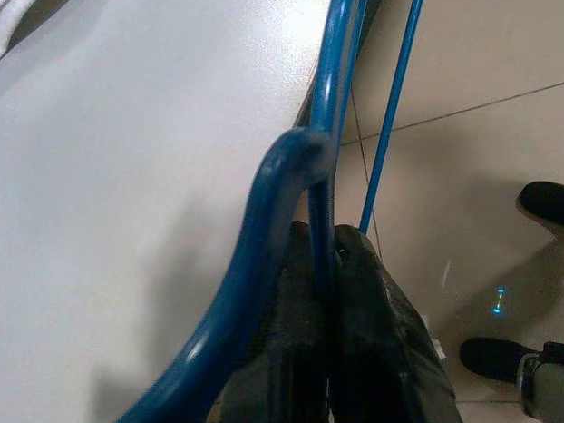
**Question:** What's farther from the viewpoint: the spot at column 331, row 53 or the spot at column 84, row 402?
**Answer:** The spot at column 84, row 402.

**Question:** closer to camera: the spot at column 85, row 108 or the spot at column 333, row 94?
**Answer:** The spot at column 333, row 94.

**Question:** i need the depth for the spot at column 20, row 139
**Answer:** 6.5 in.

**Question:** Is the spot at column 101, row 309 more remote from the camera than the spot at column 315, row 309?
**Answer:** Yes.

**Question:** how far away is the spot at column 331, row 53 from the spot at column 333, row 94
**Answer:** 0.3 in.

**Question:** Please compute the straight-line distance between the spot at column 315, row 309 and the spot at column 20, row 139.
**Answer:** 6.6 in.

